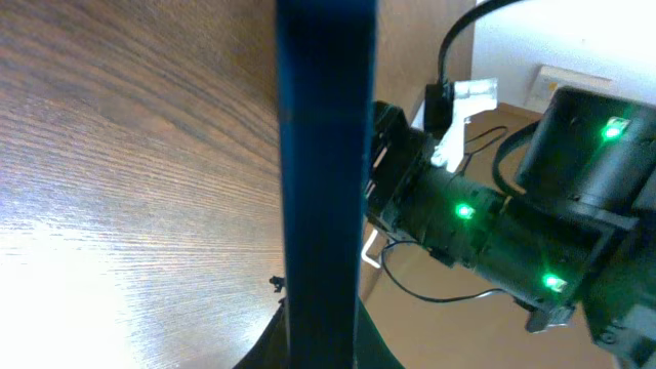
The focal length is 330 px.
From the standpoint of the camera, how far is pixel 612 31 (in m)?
0.513

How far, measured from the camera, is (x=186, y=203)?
0.673ft

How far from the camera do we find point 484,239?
0.674 ft

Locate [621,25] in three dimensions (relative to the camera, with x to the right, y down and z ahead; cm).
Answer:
(43.9, -24.0, 49.5)

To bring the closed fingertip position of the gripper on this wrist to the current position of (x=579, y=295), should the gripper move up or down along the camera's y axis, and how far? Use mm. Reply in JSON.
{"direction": "down", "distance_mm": 29}

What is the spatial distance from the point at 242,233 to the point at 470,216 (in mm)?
172

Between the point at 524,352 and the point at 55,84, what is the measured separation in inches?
36.09

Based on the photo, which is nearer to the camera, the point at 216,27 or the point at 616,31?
the point at 216,27

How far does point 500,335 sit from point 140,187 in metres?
0.848

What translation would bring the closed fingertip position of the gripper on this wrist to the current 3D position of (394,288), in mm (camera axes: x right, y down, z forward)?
(177, 245, 803)

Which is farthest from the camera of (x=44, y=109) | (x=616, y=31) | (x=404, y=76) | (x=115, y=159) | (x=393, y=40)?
(x=616, y=31)

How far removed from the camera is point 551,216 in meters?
0.191

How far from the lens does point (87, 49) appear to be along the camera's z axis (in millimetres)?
129

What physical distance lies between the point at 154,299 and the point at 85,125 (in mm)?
127

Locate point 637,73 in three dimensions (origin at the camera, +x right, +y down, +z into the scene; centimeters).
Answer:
(53.4, -19.4, 57.1)

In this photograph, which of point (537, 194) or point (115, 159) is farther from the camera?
point (537, 194)

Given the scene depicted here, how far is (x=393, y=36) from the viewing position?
0.356 meters

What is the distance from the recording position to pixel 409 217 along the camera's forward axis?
0.761 ft

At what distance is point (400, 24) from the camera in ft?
1.172

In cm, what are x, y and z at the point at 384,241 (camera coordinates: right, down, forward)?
(13.0, 13.0, 77.3)

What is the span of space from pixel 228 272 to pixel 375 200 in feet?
0.470

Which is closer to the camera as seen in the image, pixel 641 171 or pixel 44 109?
pixel 44 109

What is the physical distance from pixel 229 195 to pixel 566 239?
0.212 m

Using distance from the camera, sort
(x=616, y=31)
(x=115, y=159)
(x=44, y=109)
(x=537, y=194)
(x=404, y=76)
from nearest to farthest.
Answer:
(x=44, y=109), (x=115, y=159), (x=537, y=194), (x=404, y=76), (x=616, y=31)

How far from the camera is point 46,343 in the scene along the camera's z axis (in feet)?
0.543

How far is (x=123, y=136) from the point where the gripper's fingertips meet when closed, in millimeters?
125

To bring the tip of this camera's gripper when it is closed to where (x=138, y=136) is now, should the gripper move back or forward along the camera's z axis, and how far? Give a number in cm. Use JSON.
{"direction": "forward", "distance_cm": 6.6}
